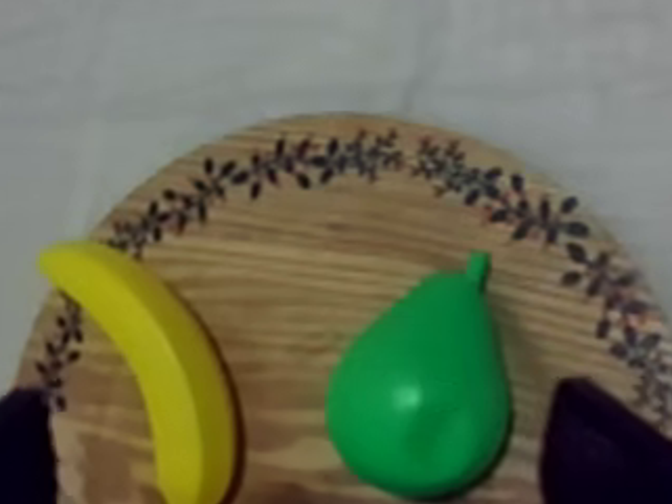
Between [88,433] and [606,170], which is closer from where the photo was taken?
[606,170]

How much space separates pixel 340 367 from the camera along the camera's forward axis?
0.980 feet

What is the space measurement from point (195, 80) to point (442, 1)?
14.0 cm

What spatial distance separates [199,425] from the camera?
1.097ft

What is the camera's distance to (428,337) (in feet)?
0.956

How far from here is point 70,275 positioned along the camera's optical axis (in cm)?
36.7

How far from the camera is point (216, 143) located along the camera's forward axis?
39.8cm

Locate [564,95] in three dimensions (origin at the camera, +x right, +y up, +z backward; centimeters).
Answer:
(10.3, 7.0, -35.0)

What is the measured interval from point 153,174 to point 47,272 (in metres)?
0.081

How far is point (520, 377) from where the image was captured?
324 mm

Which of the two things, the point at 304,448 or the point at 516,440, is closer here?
the point at 516,440

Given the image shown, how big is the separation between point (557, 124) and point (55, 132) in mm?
286

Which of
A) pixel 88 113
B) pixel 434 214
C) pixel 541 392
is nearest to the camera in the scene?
pixel 541 392

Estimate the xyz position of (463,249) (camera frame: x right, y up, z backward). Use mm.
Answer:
(54, 1, -343)

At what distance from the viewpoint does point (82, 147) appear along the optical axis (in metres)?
0.446

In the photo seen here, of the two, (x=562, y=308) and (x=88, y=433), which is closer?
(x=562, y=308)

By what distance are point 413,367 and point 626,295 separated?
0.314 ft

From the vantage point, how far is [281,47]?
41.3cm

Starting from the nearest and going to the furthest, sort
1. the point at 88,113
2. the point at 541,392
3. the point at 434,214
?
1. the point at 541,392
2. the point at 434,214
3. the point at 88,113

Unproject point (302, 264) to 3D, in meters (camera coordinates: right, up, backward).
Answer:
(-0.015, -0.006, -0.372)

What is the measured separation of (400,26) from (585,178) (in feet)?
0.399

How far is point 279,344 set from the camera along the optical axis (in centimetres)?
36.9

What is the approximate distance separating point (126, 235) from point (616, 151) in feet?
0.793
